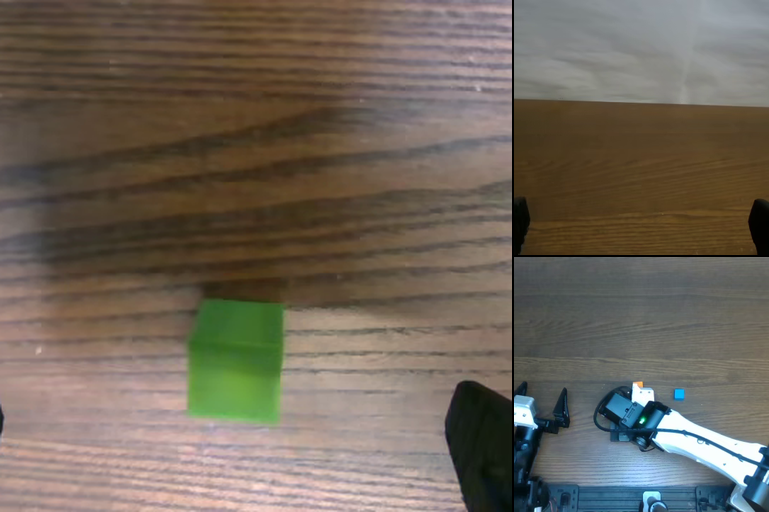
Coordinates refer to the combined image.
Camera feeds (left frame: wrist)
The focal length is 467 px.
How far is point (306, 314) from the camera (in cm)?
14.7
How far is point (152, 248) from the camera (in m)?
0.146
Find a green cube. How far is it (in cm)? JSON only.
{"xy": [235, 360], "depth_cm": 12.3}
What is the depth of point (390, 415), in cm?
15.6
